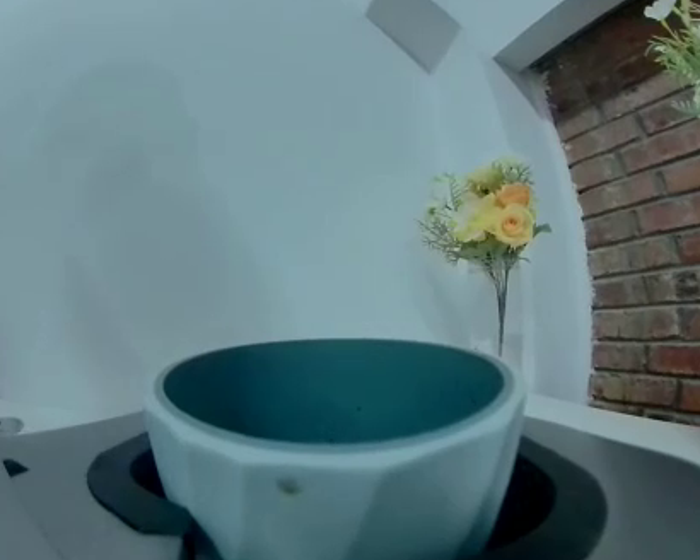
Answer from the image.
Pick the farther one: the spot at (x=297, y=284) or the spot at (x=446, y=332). the spot at (x=446, y=332)
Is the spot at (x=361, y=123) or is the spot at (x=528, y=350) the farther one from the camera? the spot at (x=361, y=123)
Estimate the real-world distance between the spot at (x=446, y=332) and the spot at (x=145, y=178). 0.564m
